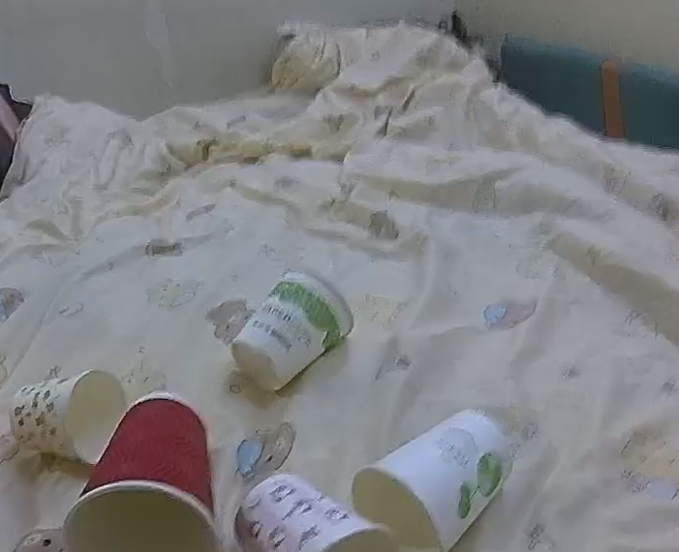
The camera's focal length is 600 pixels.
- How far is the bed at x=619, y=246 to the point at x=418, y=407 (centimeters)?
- 34.3 cm
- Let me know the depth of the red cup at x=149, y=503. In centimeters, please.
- 27.3 cm
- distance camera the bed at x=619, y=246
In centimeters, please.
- 60.4 cm
